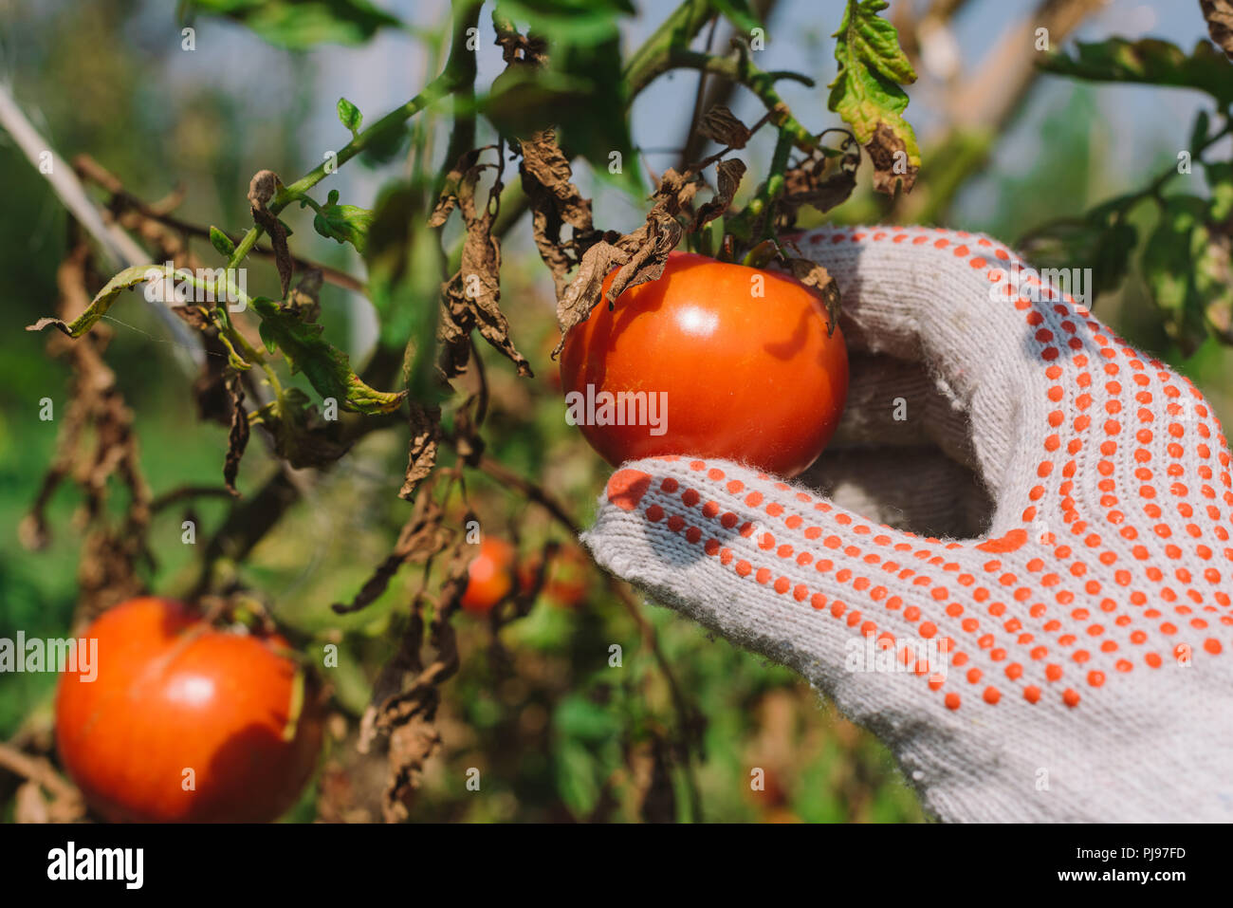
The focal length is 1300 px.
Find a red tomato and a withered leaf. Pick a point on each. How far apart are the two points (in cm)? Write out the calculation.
Red tomato: pixel (709, 368), depth ≈ 30.9 cm
Withered leaf: pixel (482, 270), depth ≈ 29.6 cm
Offset in the image plane ≈ 5.7 cm
Depth offset = 30.9 - 29.6 = 1.3 cm
Distance = √(offset in the image plane² + depth offset²) = √(5.7² + 1.3²) = 5.8 cm
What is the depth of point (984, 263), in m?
0.36
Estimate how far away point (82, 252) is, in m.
0.44
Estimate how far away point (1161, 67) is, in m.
0.40
